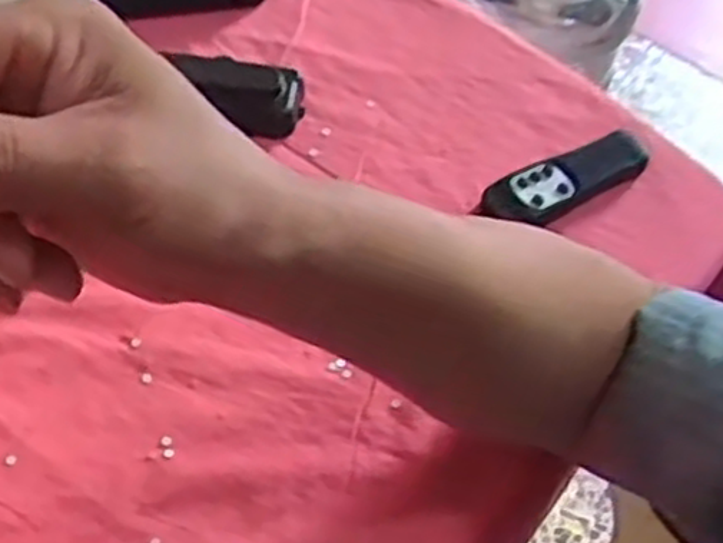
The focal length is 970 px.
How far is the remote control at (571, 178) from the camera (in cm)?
61.5
